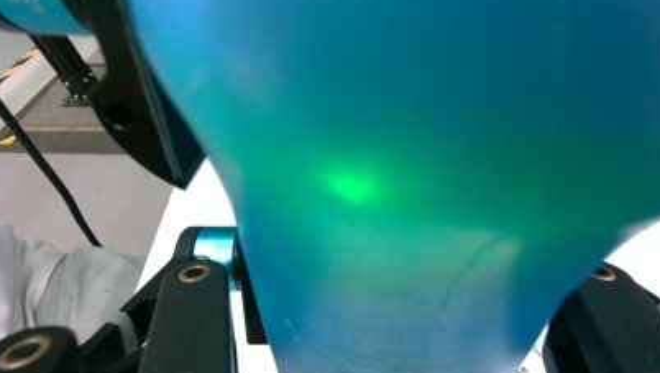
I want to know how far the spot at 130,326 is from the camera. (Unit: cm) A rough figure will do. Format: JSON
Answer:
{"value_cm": 7}
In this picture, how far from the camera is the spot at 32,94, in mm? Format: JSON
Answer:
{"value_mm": 1637}
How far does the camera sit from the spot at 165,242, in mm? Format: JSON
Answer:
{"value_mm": 276}
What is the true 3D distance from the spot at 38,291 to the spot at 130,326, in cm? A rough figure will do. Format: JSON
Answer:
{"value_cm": 37}
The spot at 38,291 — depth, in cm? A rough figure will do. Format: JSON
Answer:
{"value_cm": 35}
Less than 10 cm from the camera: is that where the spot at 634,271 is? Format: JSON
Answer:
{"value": false}
